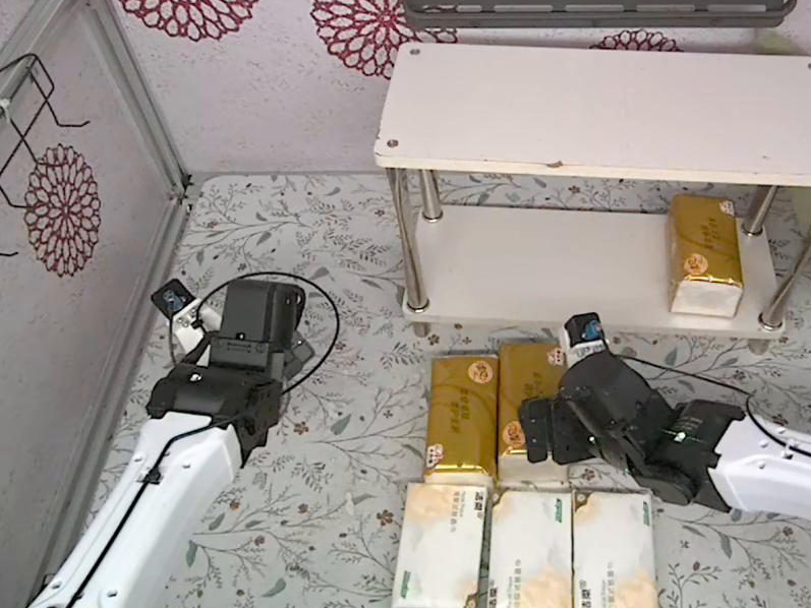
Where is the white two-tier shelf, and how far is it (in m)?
(779, 116), 0.813 m
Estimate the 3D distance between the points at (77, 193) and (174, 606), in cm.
54.2
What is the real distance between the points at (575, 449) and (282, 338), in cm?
31.6
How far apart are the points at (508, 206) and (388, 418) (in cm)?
40.4
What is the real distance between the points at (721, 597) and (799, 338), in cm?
37.7
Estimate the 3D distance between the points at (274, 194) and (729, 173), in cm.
75.7
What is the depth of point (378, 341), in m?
1.05
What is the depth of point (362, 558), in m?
0.86
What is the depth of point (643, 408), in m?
0.66
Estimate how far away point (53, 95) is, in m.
0.88
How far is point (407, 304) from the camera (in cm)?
99.9
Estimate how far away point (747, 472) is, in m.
0.57
